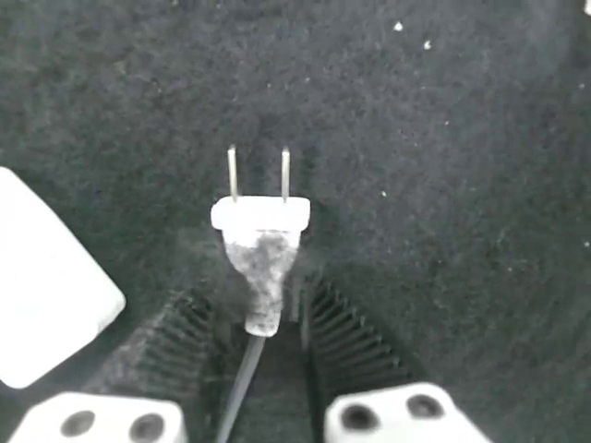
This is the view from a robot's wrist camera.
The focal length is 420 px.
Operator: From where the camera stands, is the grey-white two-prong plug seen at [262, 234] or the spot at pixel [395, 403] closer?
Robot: Should be the spot at pixel [395, 403].
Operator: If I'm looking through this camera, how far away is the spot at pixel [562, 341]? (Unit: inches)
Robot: It's 5.1 in away.
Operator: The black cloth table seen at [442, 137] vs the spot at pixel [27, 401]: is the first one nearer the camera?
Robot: yes
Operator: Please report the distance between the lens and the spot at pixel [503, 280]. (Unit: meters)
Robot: Roughly 0.123 m from the viewpoint.
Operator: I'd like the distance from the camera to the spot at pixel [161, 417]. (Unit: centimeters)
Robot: Somewhere near 6.4 cm.
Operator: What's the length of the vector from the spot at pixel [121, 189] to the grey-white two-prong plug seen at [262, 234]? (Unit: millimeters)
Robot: About 40 mm, straight-line.
